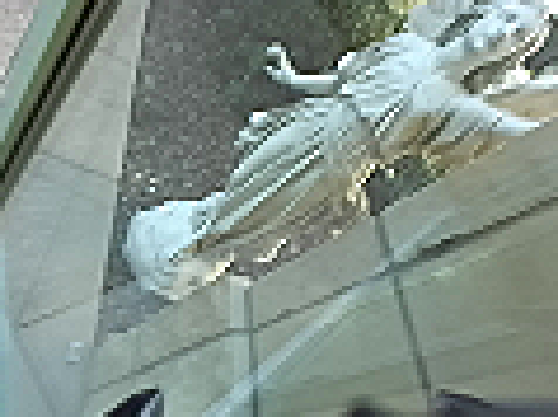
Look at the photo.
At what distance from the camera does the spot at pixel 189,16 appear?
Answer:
Its depth is about 46.6 cm.
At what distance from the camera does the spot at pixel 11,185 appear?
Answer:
Its depth is about 95.2 cm.
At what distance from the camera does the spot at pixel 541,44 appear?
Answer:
Its depth is about 27.0 cm.
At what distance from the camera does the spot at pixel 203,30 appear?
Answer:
Its depth is about 45.7 cm.
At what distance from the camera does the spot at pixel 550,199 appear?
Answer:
Its depth is about 27.6 cm.
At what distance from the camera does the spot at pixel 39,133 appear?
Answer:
Its depth is about 85.0 cm.
